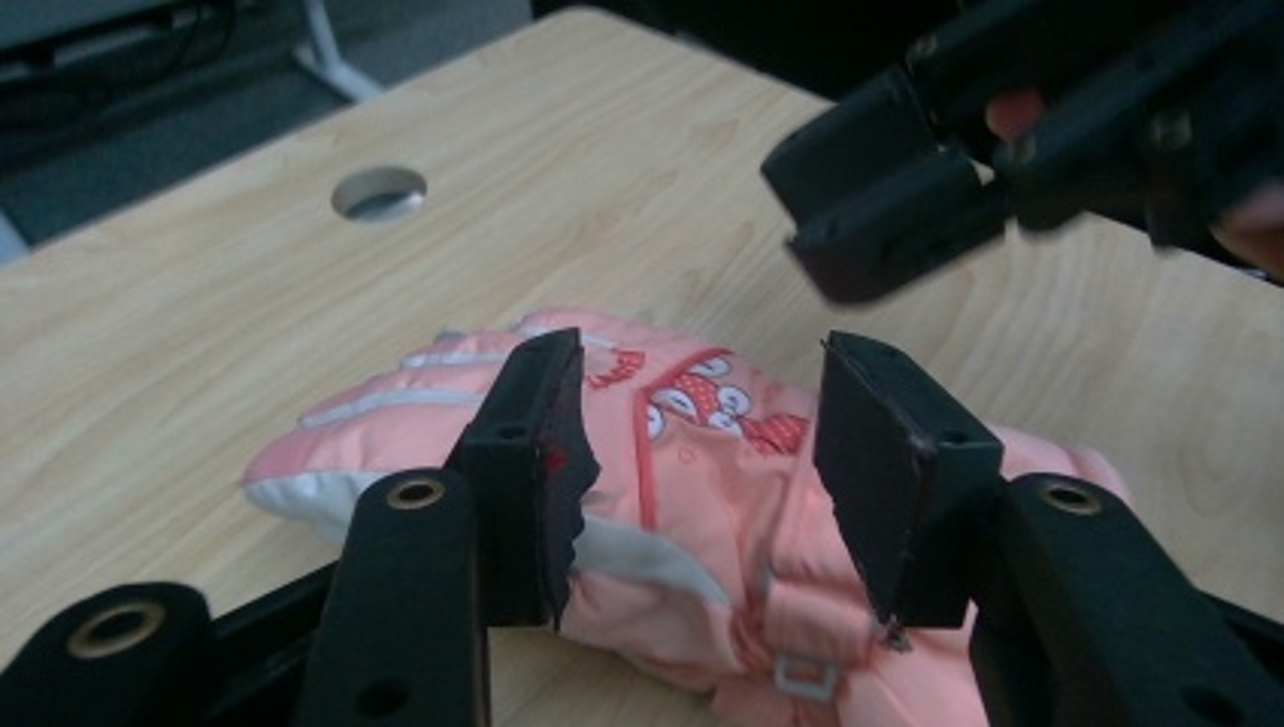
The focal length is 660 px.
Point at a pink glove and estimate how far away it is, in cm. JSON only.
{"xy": [716, 586], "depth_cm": 14.4}
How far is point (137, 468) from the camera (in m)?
0.244
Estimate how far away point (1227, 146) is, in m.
0.110
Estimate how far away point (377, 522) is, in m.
0.067
